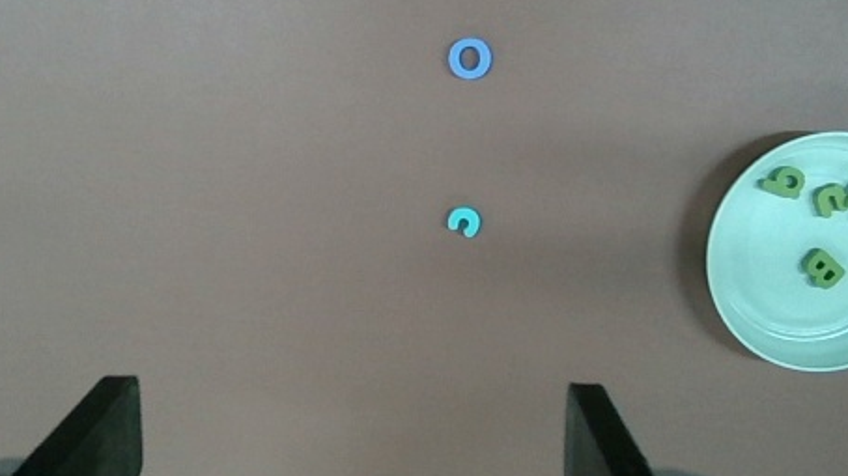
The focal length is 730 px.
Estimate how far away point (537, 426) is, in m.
0.618
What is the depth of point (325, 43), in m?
0.574
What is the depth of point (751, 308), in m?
0.597
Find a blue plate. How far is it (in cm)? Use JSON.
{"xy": [811, 318], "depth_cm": 60.2}
